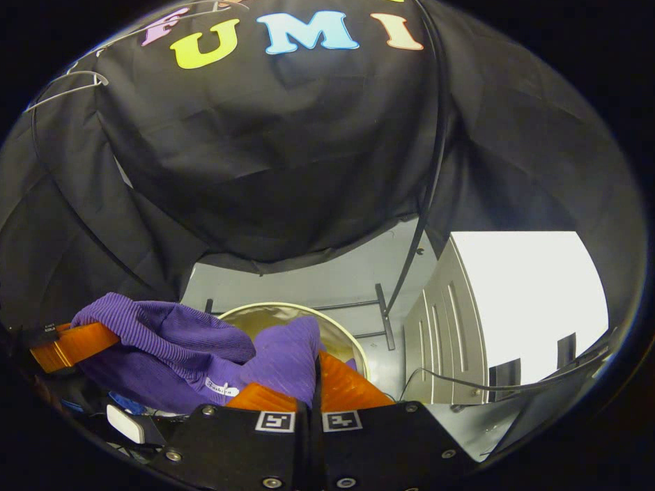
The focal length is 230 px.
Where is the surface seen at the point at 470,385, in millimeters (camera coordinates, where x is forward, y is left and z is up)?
(233, -238, -248)

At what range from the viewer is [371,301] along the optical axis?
36.24 inches

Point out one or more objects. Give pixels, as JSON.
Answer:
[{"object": "round laundry hamper", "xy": [272, 310]}, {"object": "purple garment", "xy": [175, 337]}, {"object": "bare hanger", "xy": [67, 83]}, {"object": "white cabinet", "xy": [516, 295]}]

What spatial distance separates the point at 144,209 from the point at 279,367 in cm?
105.8

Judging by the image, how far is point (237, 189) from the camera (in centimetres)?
78.5

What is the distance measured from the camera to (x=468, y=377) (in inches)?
9.89

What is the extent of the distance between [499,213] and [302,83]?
0.918 meters

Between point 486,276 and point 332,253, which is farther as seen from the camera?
point 332,253

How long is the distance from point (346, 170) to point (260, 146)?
1.096 ft

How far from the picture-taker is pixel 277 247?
1014mm

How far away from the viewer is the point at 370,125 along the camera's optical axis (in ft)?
2.316

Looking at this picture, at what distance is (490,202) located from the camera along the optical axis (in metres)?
0.733

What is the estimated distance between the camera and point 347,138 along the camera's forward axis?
2.378ft

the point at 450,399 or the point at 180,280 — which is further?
the point at 180,280

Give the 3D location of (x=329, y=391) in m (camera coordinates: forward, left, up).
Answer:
(0.088, -0.003, -0.081)

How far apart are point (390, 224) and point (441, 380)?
80.5 centimetres

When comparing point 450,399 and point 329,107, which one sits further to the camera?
point 329,107

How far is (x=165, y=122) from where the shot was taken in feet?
1.785
